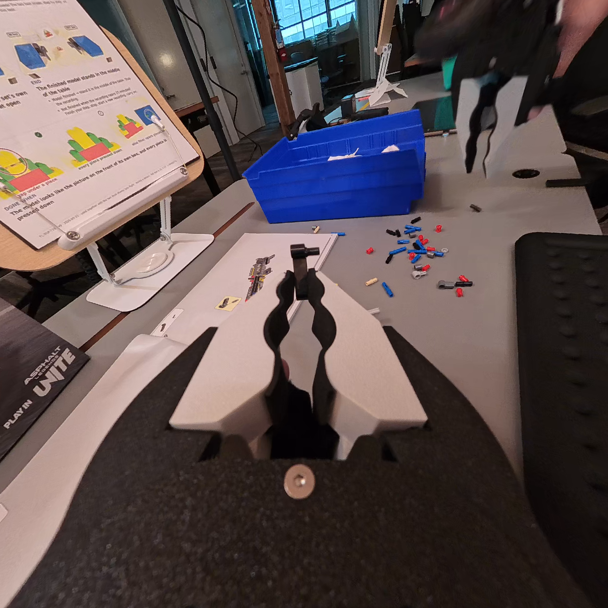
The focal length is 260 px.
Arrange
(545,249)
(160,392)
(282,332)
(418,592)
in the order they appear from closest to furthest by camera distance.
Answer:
(418,592), (160,392), (282,332), (545,249)

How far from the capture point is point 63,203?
1.056 feet

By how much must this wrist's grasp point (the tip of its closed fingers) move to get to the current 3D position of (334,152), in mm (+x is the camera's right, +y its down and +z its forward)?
(67, -317, 405)

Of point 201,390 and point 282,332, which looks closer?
point 201,390

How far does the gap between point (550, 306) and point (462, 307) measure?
0.220 ft

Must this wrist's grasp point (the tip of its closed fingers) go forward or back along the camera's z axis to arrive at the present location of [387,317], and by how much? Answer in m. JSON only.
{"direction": "forward", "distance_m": 0.130}

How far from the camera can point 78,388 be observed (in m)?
0.320

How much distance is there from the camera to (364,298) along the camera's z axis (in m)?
0.312

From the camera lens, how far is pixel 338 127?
52.8 centimetres

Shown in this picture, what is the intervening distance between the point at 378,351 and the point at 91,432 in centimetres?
32.0

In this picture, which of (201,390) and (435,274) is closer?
(201,390)

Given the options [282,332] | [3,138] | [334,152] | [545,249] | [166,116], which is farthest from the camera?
[334,152]

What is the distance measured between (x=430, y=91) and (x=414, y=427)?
4.499ft

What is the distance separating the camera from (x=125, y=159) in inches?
14.76

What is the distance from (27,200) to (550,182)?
0.701 meters

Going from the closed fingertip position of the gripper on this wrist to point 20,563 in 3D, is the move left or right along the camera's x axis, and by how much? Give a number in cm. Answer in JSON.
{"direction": "left", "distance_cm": 22.0}

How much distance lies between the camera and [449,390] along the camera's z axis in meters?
0.072

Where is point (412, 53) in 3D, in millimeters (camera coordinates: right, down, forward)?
(1203, -2785, 2838)

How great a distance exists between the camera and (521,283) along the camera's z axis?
0.257 meters

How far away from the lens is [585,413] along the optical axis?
0.542ft

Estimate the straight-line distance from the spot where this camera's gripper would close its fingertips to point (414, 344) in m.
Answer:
0.157

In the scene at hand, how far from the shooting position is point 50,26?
0.333 meters

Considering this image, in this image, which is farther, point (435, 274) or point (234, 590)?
point (435, 274)

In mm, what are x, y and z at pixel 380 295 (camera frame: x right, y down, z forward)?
(92, -10, 308)

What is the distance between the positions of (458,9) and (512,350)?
274mm

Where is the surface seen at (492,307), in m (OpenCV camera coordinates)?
(0.192, 0.004, 0.260)

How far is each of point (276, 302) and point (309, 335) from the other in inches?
7.34
